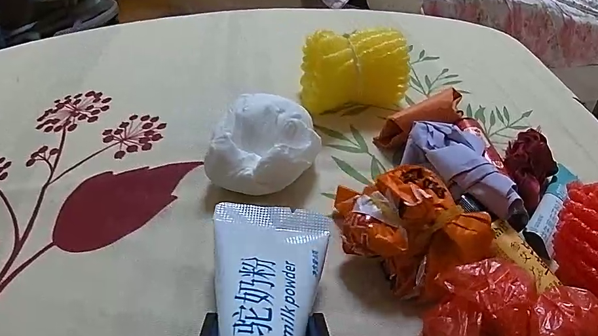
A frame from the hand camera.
| width of the white crumpled wad located at (263, 142) in scene | 4.7 cm |
| nearer of the flowered tablecloth located at (4, 263) and the red plastic bag located at (509, 335) | the red plastic bag |
| the red plastic bag located at (509, 335) / the flowered tablecloth located at (4, 263) distance | 21.3 cm |
| which nearer the orange wrapper located at (411, 224) vs the white crumpled wad located at (263, 142) | the orange wrapper |
